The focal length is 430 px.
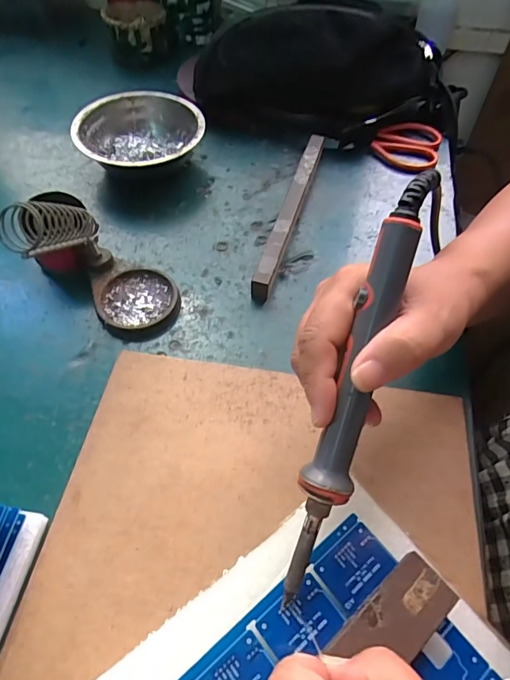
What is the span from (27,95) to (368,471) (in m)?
0.573

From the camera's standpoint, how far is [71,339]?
0.346 meters

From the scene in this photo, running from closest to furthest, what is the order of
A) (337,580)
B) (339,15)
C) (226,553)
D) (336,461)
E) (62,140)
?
1. (336,461)
2. (337,580)
3. (226,553)
4. (339,15)
5. (62,140)

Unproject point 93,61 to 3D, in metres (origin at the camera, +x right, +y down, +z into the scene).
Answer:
(-0.210, -0.361, 0.580)

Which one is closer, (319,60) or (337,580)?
(337,580)

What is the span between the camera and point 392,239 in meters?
0.193

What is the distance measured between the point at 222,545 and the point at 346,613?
81mm

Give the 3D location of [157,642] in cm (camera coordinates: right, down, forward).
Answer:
(-5.1, 15.7, 22.0)

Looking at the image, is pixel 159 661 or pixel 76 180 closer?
pixel 159 661

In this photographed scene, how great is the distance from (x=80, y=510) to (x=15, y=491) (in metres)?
0.046

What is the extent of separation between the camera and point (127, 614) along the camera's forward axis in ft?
0.787

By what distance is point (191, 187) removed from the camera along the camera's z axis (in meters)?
0.453

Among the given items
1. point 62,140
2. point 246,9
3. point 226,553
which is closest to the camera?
point 226,553

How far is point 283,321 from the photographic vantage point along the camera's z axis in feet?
1.164

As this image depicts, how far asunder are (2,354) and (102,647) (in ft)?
0.729

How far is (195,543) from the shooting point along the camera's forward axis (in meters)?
0.261

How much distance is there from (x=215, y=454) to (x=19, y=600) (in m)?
0.137

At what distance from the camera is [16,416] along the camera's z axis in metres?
0.311

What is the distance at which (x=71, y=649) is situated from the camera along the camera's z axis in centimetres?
23.2

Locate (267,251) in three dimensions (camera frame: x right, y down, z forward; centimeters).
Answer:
(1.1, -7.6, 37.5)

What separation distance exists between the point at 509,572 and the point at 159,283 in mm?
330

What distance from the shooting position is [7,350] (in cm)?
34.5

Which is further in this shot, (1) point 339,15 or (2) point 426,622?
(1) point 339,15
